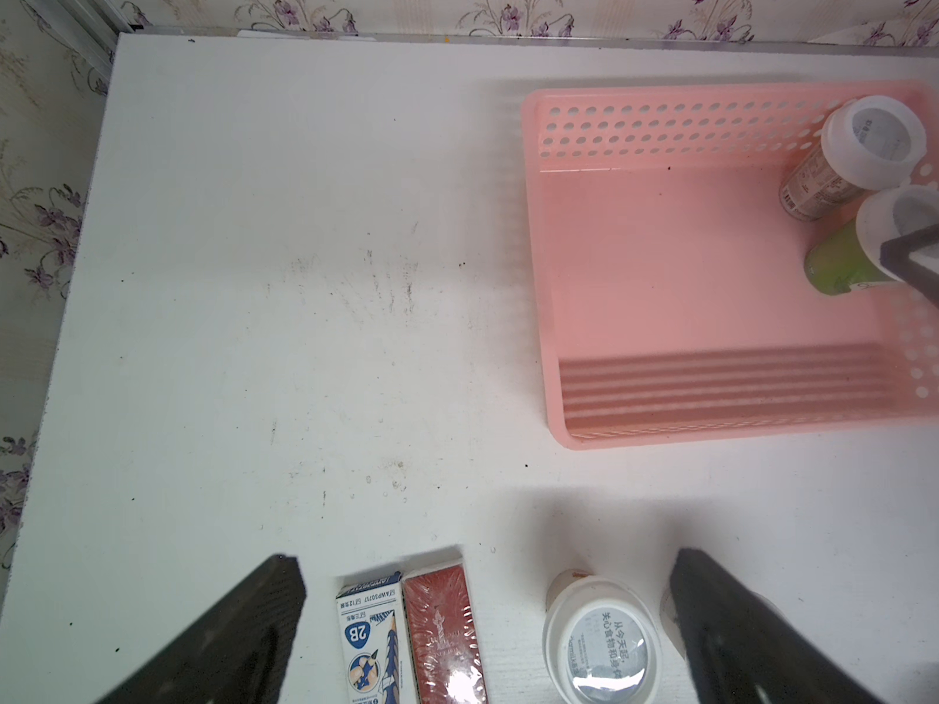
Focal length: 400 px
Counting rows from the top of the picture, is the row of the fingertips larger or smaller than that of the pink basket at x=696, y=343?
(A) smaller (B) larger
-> B
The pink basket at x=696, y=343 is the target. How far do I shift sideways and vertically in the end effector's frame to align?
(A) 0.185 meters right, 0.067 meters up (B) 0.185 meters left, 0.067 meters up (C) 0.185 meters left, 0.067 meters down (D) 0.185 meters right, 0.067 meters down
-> D
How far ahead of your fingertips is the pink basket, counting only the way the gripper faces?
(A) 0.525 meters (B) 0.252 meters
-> B
